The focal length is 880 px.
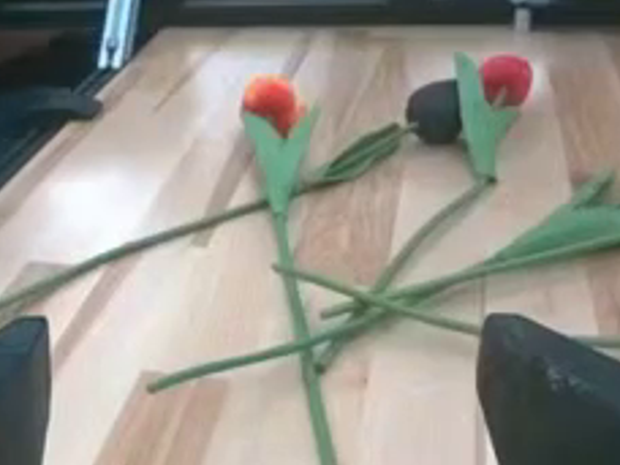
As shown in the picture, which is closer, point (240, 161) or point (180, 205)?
point (180, 205)

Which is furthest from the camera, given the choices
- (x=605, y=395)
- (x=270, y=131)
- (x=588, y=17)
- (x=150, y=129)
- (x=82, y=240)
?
(x=588, y=17)

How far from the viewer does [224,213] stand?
472mm

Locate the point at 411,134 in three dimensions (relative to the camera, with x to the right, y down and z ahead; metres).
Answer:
(0.060, -0.061, 0.554)

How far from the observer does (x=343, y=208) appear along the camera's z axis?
0.474 metres

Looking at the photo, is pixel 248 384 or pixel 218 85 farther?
pixel 218 85

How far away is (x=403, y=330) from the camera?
38.0 cm

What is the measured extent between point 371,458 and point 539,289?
0.130 metres

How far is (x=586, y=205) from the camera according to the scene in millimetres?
461

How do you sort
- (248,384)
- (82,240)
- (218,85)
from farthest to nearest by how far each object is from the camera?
(218,85) → (82,240) → (248,384)

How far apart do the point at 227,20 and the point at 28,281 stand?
0.422 meters

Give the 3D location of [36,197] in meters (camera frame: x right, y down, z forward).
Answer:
(-0.159, -0.020, 0.496)

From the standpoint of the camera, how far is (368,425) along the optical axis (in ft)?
1.086

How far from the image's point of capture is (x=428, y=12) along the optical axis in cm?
74.6

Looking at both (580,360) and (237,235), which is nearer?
(580,360)

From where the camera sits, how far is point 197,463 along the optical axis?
31.4 cm

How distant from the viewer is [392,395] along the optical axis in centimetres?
34.6

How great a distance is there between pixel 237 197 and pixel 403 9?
33.0 centimetres

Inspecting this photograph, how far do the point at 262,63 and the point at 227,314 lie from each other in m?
0.329

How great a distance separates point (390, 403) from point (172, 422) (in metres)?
0.082

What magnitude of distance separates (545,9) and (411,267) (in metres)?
0.375

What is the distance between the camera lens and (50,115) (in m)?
0.597

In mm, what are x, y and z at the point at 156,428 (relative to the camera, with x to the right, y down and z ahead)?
(-58, 73, 329)
